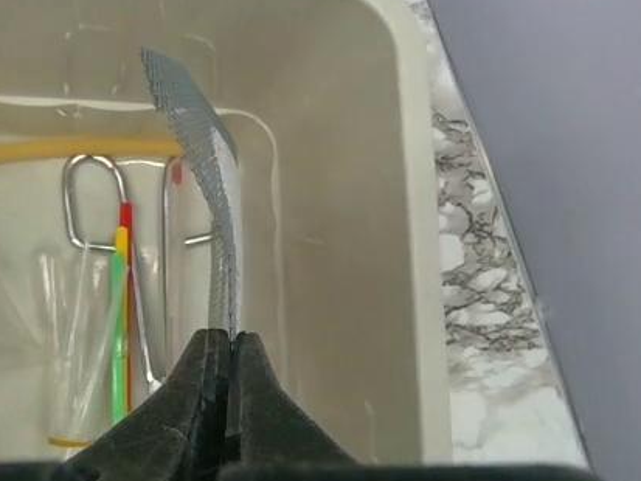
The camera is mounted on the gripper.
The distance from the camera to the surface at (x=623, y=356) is 16.0 inches.
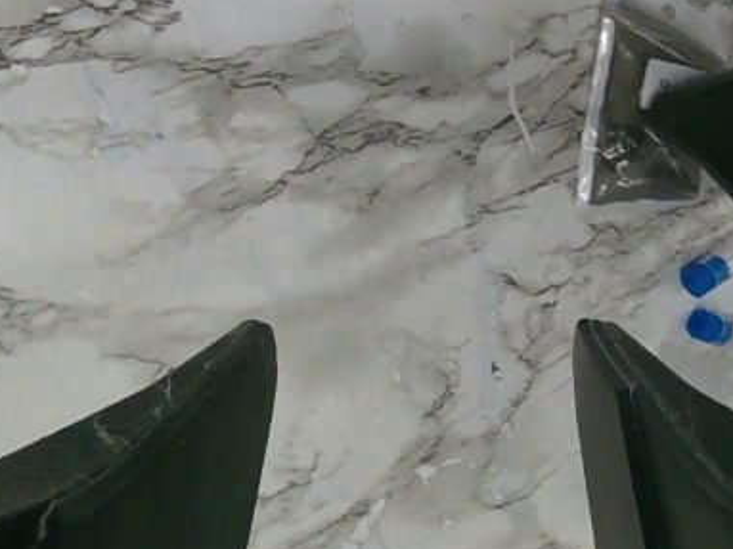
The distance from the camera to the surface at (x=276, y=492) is 11.5 inches.
